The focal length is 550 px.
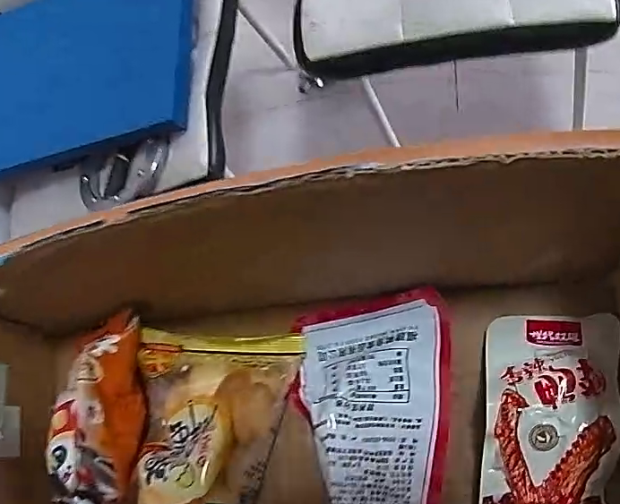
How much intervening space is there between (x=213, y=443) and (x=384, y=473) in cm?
7.3

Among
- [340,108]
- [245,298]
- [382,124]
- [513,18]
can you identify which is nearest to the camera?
[245,298]

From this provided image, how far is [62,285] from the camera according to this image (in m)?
0.229

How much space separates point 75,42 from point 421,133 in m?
0.657

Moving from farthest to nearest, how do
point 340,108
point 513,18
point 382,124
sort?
point 340,108 → point 382,124 → point 513,18

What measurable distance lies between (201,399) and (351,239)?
10.4 centimetres

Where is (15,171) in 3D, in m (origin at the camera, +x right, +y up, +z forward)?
(-0.448, 0.138, 0.747)

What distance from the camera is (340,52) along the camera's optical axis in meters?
0.674

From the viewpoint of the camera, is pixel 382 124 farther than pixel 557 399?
Yes

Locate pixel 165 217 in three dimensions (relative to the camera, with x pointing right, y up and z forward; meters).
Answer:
(-0.047, 0.012, 0.175)

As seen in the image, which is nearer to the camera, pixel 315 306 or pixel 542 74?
pixel 315 306

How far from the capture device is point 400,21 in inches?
25.67

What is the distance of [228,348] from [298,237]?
8.4 cm

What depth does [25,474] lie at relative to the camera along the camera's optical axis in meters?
0.268

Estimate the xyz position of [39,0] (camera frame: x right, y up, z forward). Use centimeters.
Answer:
(-45.5, 42.0, 75.5)

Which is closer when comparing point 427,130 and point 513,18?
point 513,18

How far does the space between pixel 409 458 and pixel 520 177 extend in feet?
0.361

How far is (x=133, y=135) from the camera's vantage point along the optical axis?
709mm

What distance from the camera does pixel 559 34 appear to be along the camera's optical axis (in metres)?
0.582

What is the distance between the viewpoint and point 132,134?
705 mm

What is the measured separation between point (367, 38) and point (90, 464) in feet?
1.931

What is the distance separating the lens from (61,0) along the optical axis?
0.746 meters

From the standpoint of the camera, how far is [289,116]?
1157 mm
